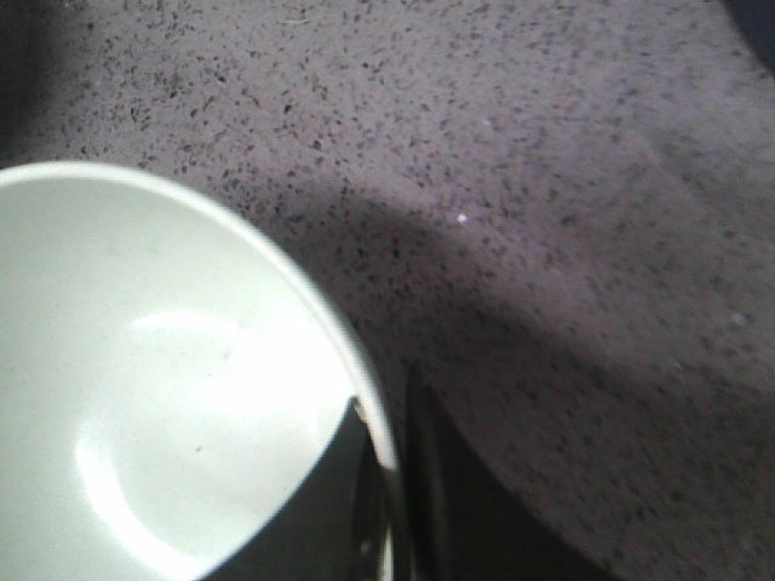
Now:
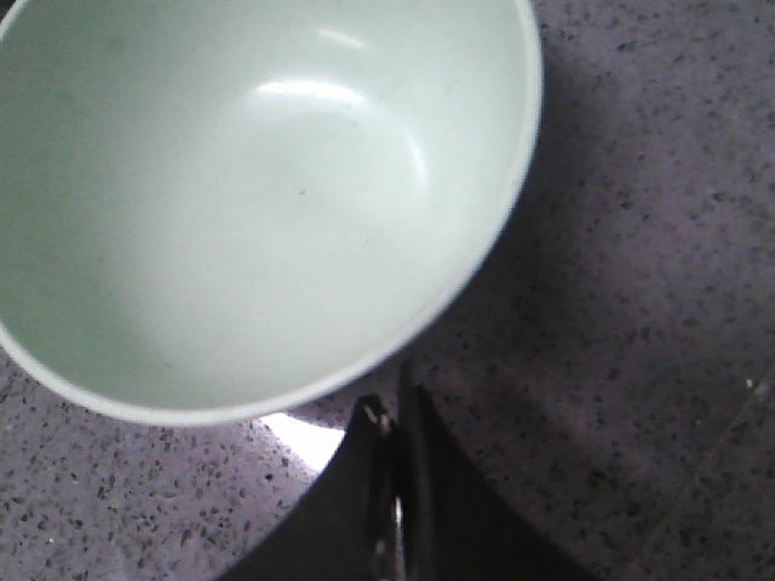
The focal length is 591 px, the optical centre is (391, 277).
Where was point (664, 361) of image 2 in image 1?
[656, 535]
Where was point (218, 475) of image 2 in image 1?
out of view
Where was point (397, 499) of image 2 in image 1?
on the gripper
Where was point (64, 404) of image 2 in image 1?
out of view
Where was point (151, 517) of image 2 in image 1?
out of view
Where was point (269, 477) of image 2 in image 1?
out of view
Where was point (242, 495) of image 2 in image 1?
out of view
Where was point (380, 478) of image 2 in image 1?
on the gripper
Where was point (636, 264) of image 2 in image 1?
[616, 445]
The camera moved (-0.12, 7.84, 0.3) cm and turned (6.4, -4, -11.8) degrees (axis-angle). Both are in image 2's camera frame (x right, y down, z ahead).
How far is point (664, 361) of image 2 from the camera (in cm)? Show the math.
Same point in image 1: (656, 535)
Lens distortion: small
Corrected for the turn = (656, 535) rotated by (-6.4, 4, 11.8) degrees = (654, 687)
Disparity in y = 687 − 361 = 326 px
Pixels from centre = 687 − 277 = 410 px
Depth = (focal length × move down − pixels from centre × move ahead) ÷ disparity = (591 × 7.84 − 410 × 0.3) ÷ 326 = (4633.44 − 123) ÷ 326 = 4510.44 ÷ 326 = 13.8 cm
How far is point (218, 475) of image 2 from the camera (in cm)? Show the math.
Same point in image 1: out of view, so can't triangulate
Depth ≈ 15.7 cm
